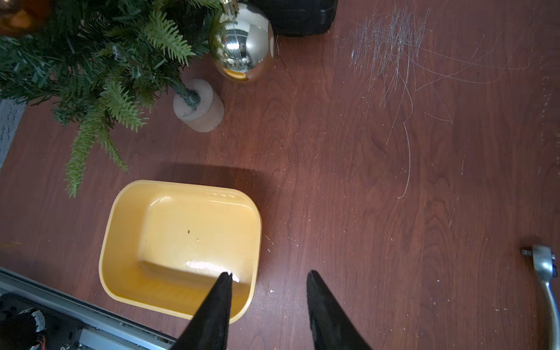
(1) How far are the fingers' ends from the tray at x=181, y=230 (inches)?
Solution: Around 11.9 in
